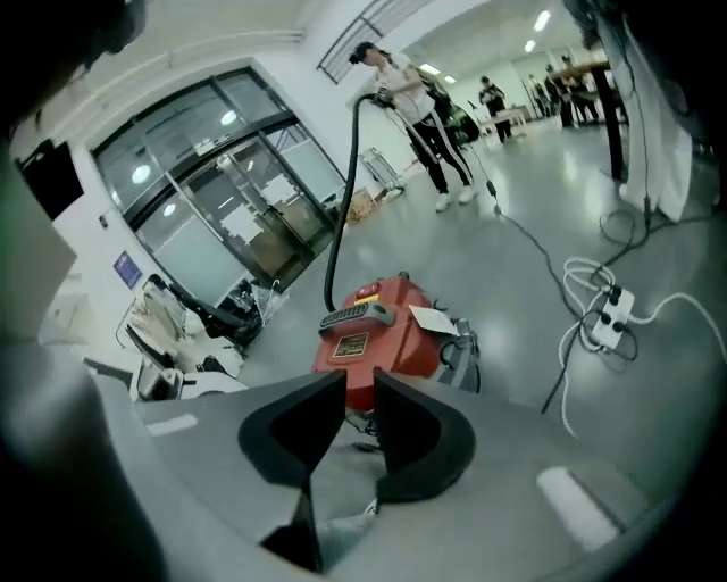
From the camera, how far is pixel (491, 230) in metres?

Roughly 0.88 m.

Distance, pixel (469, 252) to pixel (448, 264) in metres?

Roughly 0.14 m.

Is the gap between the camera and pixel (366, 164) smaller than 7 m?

Yes.

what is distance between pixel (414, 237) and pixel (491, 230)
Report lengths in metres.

Roughly 0.63 m.

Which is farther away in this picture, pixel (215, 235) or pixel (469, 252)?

Pixel (215, 235).

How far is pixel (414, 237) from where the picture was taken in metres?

Roughly 1.39 m.

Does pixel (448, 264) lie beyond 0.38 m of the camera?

Yes.

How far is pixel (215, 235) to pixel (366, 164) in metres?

Roughly 3.27 m.

